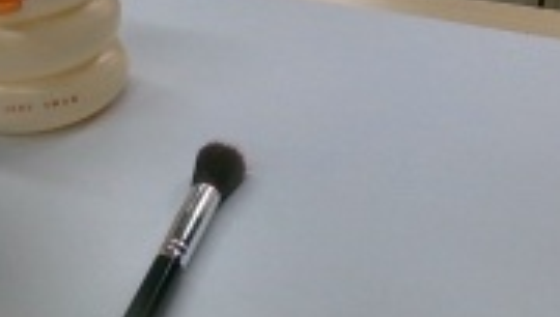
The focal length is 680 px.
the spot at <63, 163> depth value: 33.7 cm
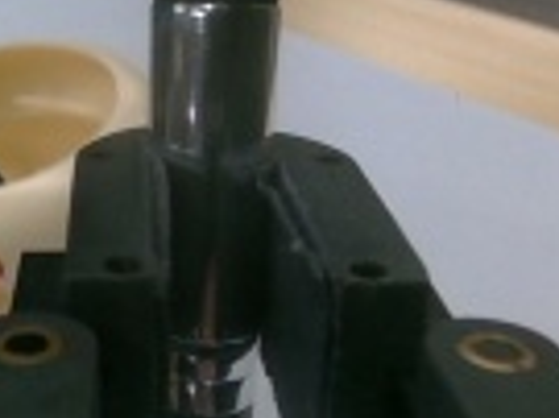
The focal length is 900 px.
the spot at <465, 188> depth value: 37.1 cm
